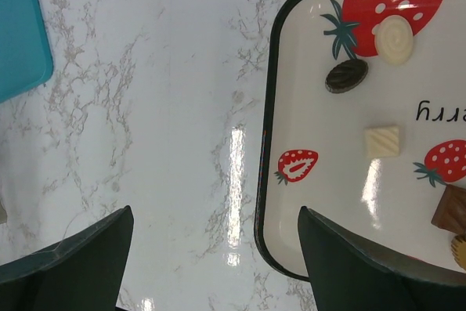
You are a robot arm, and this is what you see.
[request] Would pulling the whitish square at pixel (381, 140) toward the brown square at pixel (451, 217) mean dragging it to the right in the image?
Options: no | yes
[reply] yes
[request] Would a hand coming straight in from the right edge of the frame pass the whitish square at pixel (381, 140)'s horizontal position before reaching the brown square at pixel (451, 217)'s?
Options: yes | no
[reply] no
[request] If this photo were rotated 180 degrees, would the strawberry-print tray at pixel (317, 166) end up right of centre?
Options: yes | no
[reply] no
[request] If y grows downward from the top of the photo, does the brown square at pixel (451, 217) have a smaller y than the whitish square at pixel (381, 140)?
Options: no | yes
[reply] no
